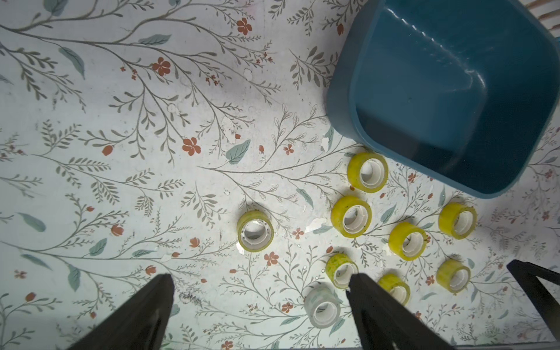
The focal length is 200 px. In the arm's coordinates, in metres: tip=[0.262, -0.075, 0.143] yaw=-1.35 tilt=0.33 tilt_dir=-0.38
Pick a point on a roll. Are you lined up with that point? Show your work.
Roll: at (351, 214)
Where the gripper would land: (244, 193)
Gap right in the picture ≈ 0.145 m
Gap up in the picture ≈ -0.037 m
Picture right, in the arm's axes = (cos(yaw), sin(yaw)) = (cos(-1.35), sin(-1.35)) = (0.219, -0.976)
Picture up, in the arm's axes = (-sin(yaw), cos(yaw)) = (0.976, 0.219)
Move = gap right × picture right + gap up × picture up = 0.145 × (0.219, -0.976) + (-0.037) × (0.976, 0.219) = (-0.004, -0.150) m
Goal = tip + move = (0.262, -0.075) + (-0.004, -0.150) = (0.258, -0.225) m
Distance to move = √((-0.004)² + (-0.150)²) = 0.150 m
Lined up (within 0.02 m)? 0.150 ≥ 0.02, so no
